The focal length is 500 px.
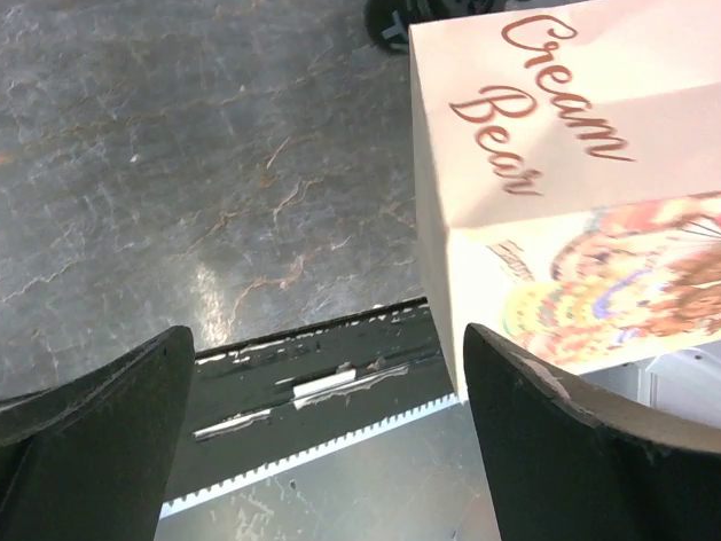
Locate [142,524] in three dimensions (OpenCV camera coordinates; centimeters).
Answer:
(-4.8, 5.7, 10.6)

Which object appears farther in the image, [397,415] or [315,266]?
[397,415]

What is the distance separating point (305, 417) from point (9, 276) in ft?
0.90

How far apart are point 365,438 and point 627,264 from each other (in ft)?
1.25

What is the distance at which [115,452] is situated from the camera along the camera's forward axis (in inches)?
3.65

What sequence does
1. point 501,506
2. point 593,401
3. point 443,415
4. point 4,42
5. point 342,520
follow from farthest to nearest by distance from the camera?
point 443,415 → point 342,520 → point 4,42 → point 501,506 → point 593,401

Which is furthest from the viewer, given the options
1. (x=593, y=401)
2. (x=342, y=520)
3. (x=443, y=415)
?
(x=443, y=415)

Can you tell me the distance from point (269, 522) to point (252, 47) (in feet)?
1.40

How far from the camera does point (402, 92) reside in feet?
1.63

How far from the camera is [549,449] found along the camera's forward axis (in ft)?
0.30

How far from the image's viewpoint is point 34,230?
332mm

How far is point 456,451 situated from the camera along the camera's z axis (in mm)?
597

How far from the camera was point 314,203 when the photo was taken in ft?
1.49

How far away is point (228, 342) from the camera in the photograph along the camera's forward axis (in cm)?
42.3

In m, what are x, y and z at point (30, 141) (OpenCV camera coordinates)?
(-0.226, -0.088, 0.325)

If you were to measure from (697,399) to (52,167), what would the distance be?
619mm

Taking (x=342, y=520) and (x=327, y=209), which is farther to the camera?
(x=342, y=520)

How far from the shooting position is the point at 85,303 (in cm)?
35.6

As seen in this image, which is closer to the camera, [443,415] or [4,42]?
[4,42]

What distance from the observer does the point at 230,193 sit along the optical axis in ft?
1.34

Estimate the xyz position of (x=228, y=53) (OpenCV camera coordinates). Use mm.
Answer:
(-107, -176, 395)

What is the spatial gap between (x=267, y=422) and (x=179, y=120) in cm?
27.1

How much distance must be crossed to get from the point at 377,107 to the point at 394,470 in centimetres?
38.3
